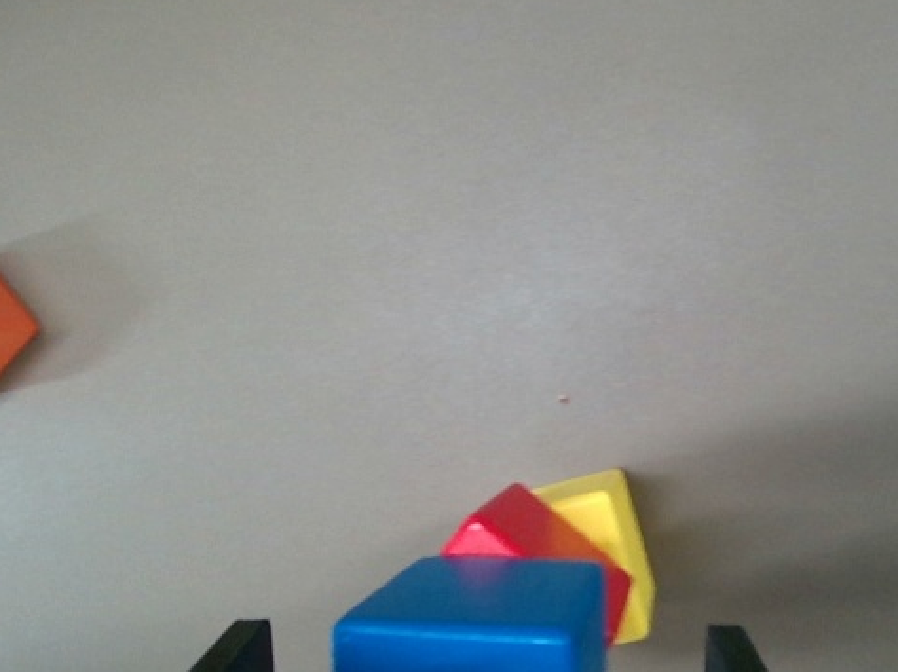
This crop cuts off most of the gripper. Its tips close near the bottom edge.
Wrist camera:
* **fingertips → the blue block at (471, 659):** 2.4 cm.
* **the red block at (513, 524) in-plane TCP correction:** Right: 0.2 cm and up: 1.3 cm.
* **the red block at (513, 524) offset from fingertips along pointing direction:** 4.6 cm.
